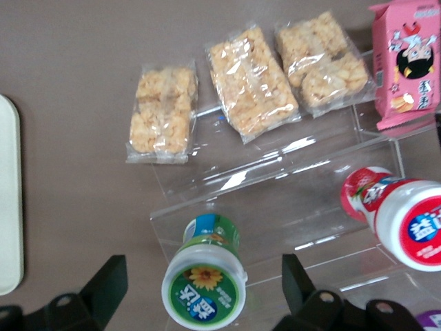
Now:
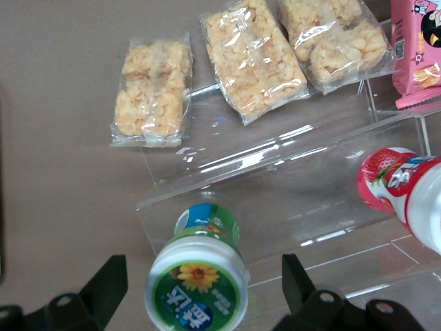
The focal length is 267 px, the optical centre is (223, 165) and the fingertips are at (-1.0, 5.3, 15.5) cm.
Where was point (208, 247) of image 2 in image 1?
[212, 254]
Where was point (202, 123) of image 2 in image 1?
[207, 141]
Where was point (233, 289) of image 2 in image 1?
[233, 287]
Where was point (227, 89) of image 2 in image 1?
[229, 112]
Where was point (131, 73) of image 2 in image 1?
[144, 97]
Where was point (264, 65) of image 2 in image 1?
[262, 92]
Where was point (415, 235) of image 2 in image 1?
[382, 244]
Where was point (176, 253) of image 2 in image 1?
[186, 258]
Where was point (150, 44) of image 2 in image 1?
[160, 70]
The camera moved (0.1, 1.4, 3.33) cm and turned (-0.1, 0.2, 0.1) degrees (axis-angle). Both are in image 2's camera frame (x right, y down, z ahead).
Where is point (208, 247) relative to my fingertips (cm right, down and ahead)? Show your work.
Same point in image 1: (212, 254)
Lens distortion: small
With the camera's turn undone = (212, 254) rotated by (0.1, -0.2, -0.1) degrees = (211, 254)
Shift in y = 254 - 247 = 7 px, too small to triangulate
Depth by eye ≈ 13.9 cm
Right of the camera = (x - centre x) · depth / focal length = (208 - 223) · 13.9 / 267 = -0.8 cm
Down from the camera = (y - centre y) · depth / focal length = (247 - 165) · 13.9 / 267 = 4.3 cm
From the fingertips = (right, down, depth) - fingertips = (-0.8, 4.3, 13.9) - (-1.0, 5.3, 15.5) = (0.2, -1.0, -1.6) cm
If I closed now, would that point be between the fingertips? maybe
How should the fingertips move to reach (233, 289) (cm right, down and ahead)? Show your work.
Same point in image 1: (233, 287)
Lens distortion: small
With the camera's turn undone = (233, 287) rotated by (0.1, -0.2, -0.1) degrees = (232, 286)
Shift in y = 286 - 289 = -3 px, too small to triangulate
Depth by eye ≈ 13.5 cm
Right of the camera = (x - centre x) · depth / focal length = (233 - 223) · 13.5 / 267 = 0.5 cm
Down from the camera = (y - centre y) · depth / focal length = (289 - 165) · 13.5 / 267 = 6.3 cm
From the fingertips = (right, down, depth) - fingertips = (0.5, 6.3, 13.5) - (-1.0, 5.3, 15.5) = (1.5, 1.0, -2.0) cm
If I closed now, would that point be between the fingertips? yes
